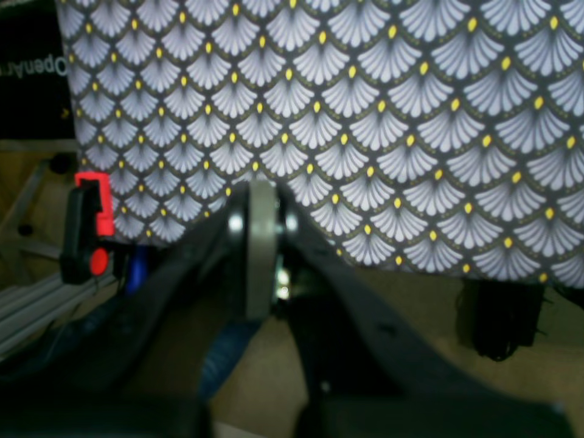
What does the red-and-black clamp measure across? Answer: 0.039 metres
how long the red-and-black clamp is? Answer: 0.092 metres
